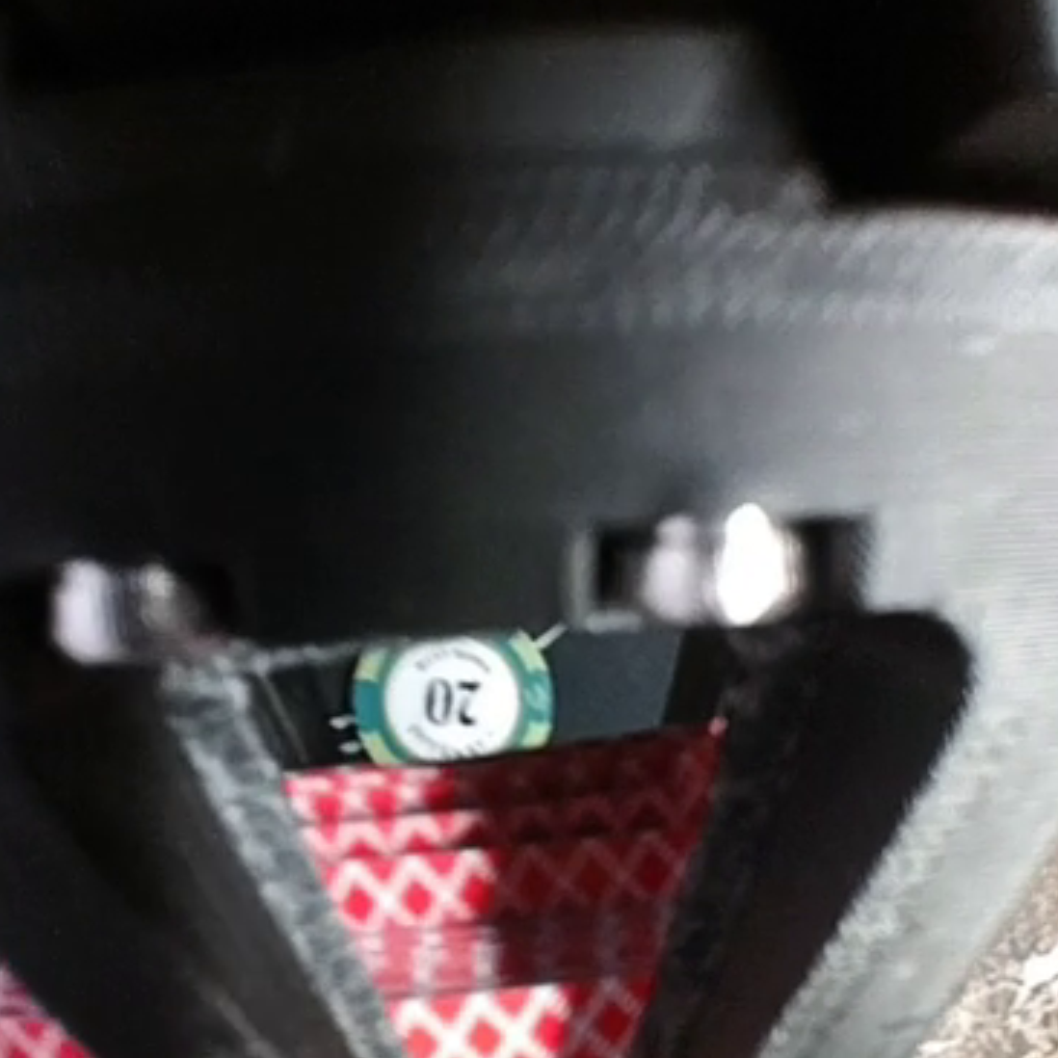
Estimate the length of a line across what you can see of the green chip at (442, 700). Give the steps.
Physical size ≈ 4.0 cm
Edge pixels: (354, 712), (551, 687)
Size in the image = sqrt((551 - 354)^2 + (712 - 687)^2) = 199 px
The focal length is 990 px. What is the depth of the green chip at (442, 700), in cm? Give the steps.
Distance = focal length * physical size / size in the image = 990 * 4.0 / 199 = 19.9 cm
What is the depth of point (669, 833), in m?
0.071
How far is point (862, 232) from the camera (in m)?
0.026
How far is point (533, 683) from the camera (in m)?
0.198
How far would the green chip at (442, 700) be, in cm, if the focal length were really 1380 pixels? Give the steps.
Distance = focal length * physical size / size in the image = 1380 * 4.0 / 199 = 27.7 cm
